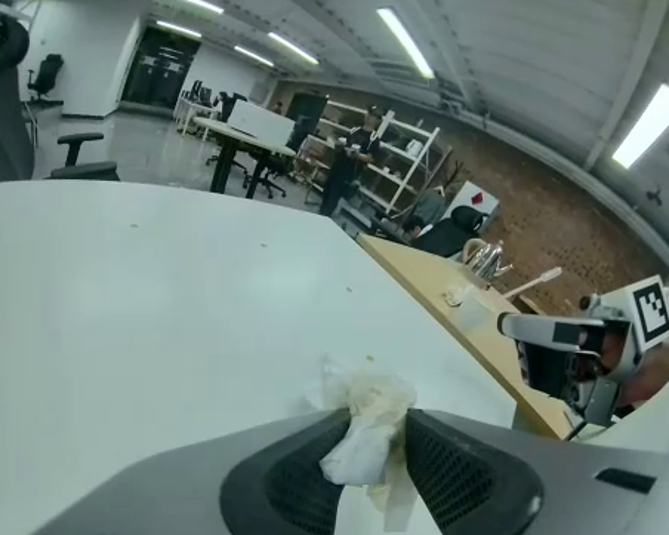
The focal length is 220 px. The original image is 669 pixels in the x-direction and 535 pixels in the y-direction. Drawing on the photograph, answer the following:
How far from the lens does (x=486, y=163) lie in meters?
2.924

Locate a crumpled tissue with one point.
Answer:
[367,426]

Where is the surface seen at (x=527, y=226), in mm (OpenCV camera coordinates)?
(2709, -707, 2518)

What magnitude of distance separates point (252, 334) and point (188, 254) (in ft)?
0.435

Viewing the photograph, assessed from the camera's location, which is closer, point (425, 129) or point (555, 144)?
point (555, 144)

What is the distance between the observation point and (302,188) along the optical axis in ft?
14.560

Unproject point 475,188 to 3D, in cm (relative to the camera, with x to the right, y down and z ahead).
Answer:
(180.0, -110.0, 256.3)

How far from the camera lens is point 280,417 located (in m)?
0.139

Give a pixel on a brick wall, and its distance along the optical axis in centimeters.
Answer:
(564, 231), 214.1 centimeters

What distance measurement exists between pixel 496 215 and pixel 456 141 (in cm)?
145.8

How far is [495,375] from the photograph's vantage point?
1.099 feet

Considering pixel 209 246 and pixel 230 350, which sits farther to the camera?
pixel 209 246

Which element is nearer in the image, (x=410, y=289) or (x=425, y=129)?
(x=410, y=289)

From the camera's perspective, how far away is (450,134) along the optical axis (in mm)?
3305

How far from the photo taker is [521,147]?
241.9 centimetres

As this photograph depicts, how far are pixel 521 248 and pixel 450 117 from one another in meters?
2.548

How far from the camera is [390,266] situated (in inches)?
22.22

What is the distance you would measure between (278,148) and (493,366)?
200.3 cm

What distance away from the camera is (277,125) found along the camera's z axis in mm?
1770
